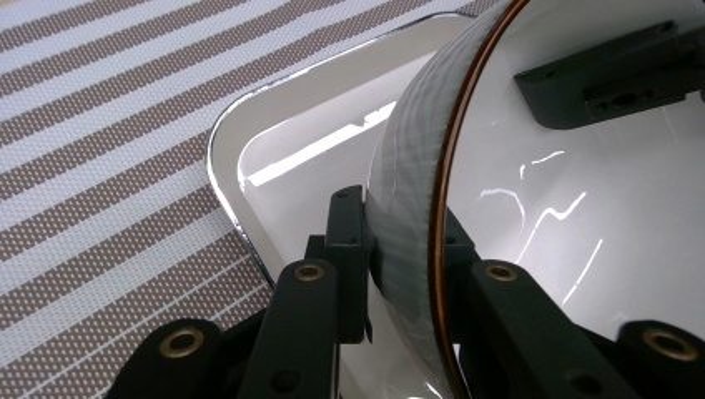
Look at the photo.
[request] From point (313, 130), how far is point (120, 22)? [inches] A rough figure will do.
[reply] Best guess: 4 inches.
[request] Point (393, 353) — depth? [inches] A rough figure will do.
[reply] Estimated at 5 inches.
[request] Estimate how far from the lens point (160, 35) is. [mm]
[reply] It's roughly 171 millimeters from the lens.
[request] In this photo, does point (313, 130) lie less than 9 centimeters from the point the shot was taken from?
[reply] No.
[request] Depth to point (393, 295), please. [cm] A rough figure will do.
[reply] It's roughly 8 centimeters from the lens.
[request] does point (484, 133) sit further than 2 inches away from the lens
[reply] Yes.
